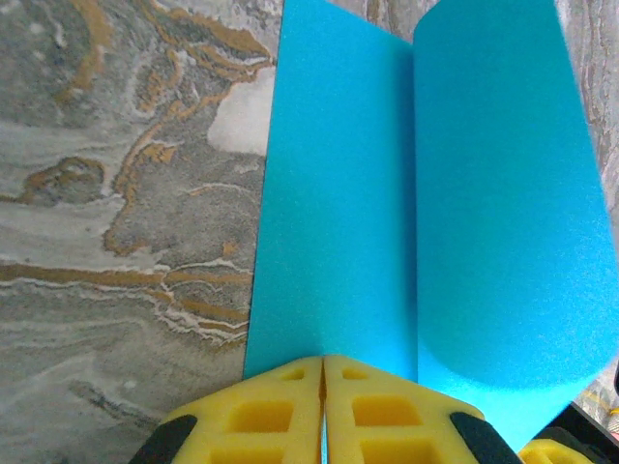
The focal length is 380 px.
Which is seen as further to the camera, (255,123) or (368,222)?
(368,222)

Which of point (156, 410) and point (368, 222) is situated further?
point (368, 222)

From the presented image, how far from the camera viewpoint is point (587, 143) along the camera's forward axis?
0.067 meters

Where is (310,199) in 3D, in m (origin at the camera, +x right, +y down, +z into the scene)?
(-0.001, -0.007, 0.081)

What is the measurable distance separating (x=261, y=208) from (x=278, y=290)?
1.8 centimetres

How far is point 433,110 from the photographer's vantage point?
3.28 inches

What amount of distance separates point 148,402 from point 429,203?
0.071 m

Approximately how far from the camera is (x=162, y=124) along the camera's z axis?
5.9 centimetres

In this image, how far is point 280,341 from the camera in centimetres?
8.3

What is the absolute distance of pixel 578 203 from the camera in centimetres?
6.9

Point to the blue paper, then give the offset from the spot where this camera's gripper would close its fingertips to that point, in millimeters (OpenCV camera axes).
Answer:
[338,243], offset (4, -33, -5)

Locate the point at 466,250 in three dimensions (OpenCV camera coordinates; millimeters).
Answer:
(33, 4, 81)

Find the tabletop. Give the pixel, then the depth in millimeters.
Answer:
(127, 193), 58 millimeters

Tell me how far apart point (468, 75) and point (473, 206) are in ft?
0.085

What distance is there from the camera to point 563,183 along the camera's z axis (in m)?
0.069

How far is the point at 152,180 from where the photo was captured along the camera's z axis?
60mm

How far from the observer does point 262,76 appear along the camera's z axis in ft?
0.223

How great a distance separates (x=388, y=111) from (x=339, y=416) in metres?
0.066
